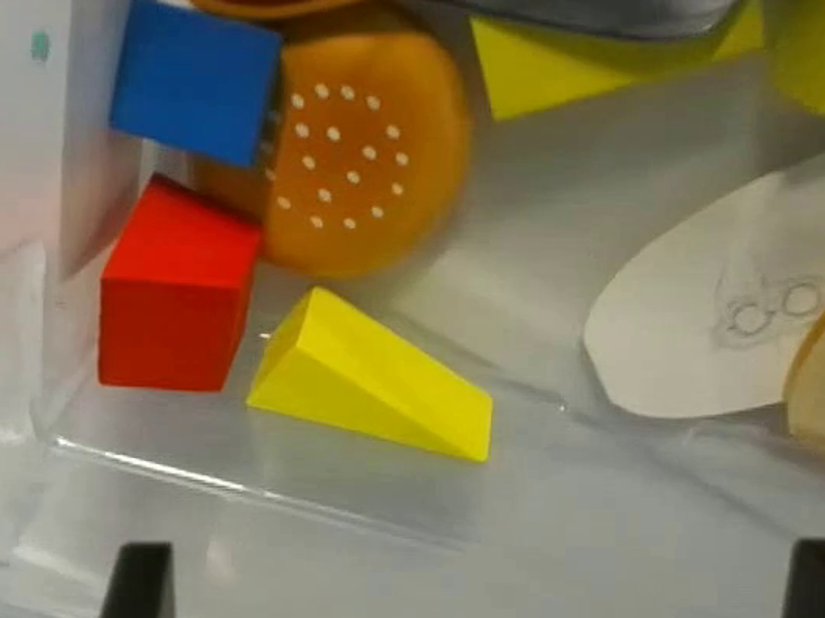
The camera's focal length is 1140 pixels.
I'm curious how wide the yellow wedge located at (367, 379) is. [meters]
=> 0.031 meters
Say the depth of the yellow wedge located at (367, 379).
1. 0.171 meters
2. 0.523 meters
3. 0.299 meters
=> 3
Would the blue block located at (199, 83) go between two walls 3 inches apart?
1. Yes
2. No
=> 1
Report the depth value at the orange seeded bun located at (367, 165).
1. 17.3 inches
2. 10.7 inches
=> 2
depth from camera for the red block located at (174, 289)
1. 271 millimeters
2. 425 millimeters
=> 1
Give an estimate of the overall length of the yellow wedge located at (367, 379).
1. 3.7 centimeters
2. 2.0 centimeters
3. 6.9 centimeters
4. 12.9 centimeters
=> 3
